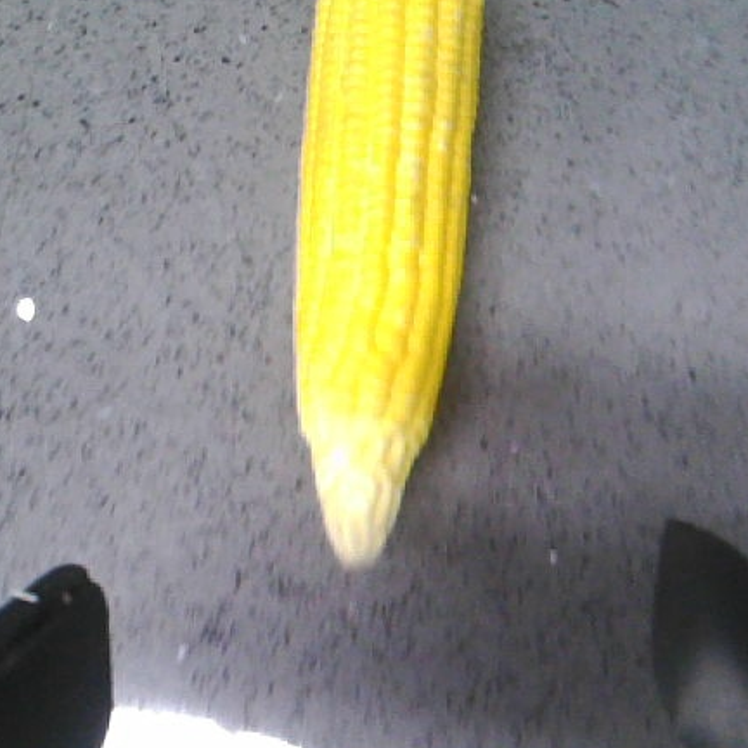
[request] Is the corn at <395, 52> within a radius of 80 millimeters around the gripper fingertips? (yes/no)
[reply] No
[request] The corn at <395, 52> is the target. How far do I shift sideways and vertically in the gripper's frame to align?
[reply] 2 millimeters to the right and 74 millimeters up
